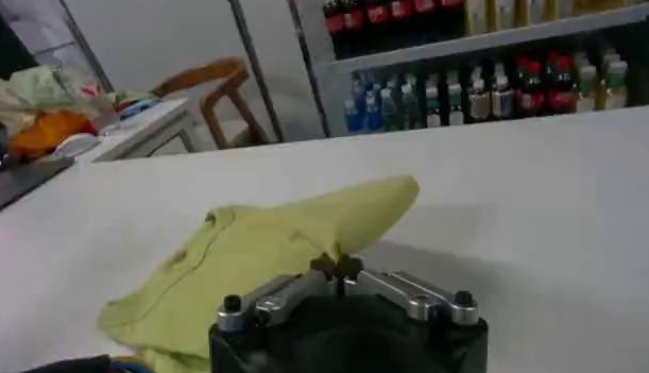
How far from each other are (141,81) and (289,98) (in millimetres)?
1095

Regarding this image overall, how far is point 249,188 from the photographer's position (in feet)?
1.587

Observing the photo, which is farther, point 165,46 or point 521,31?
point 165,46

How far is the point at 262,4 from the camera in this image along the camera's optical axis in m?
1.790

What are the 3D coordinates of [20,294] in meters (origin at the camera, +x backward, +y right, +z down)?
(-0.418, -0.364, 0.129)

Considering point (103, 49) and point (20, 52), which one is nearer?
point (20, 52)

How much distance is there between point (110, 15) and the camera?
7.027 feet

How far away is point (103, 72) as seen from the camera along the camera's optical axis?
2456mm

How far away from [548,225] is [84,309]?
0.452 meters

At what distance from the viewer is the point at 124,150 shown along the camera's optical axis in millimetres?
897

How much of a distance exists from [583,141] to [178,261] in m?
0.455

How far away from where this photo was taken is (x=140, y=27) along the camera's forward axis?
212.0cm

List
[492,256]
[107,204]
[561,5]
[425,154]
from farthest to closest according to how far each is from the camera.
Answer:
[561,5] → [107,204] → [425,154] → [492,256]

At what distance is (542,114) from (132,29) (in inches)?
89.06

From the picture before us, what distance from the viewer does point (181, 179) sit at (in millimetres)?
577

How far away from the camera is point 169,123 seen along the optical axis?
3.416 feet

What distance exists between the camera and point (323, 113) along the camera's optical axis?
4.124 feet

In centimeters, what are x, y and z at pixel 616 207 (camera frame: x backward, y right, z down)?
(-28.5, 24.2, 1.8)

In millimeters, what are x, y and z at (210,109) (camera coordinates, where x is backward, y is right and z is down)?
(-1411, -455, -305)

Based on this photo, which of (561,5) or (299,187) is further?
(561,5)

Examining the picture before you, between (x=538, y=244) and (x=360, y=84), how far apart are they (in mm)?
1242

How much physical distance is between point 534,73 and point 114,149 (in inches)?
46.79

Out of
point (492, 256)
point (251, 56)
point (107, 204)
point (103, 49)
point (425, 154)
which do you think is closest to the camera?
point (492, 256)
